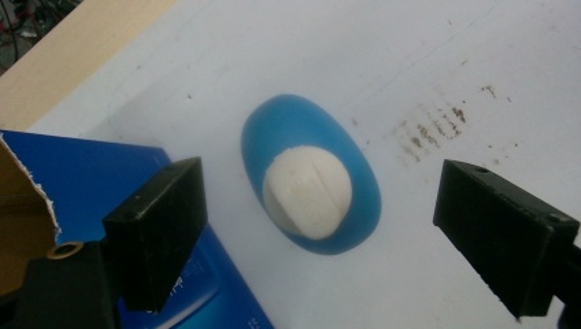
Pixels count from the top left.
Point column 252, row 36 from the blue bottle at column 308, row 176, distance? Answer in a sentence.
Point column 252, row 36 and the blue bottle at column 308, row 176 are 24.9 centimeters apart.

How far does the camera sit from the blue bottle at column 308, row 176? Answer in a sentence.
The picture puts the blue bottle at column 308, row 176 at a depth of 10.0 centimeters.

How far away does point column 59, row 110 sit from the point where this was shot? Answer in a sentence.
Relative to the camera, point column 59, row 110 sits at a depth of 34.2 centimeters.

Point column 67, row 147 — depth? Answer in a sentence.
The estimated depth of point column 67, row 147 from the camera is 20.0 centimeters.

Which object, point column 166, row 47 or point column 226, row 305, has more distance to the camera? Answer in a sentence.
Of the two, point column 166, row 47 and point column 226, row 305, the farther is point column 166, row 47.

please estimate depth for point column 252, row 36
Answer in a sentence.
The camera sees point column 252, row 36 at a depth of 30.4 centimeters.

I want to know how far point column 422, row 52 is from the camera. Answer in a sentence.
The range from the camera to point column 422, row 52 is 27.9 centimeters.

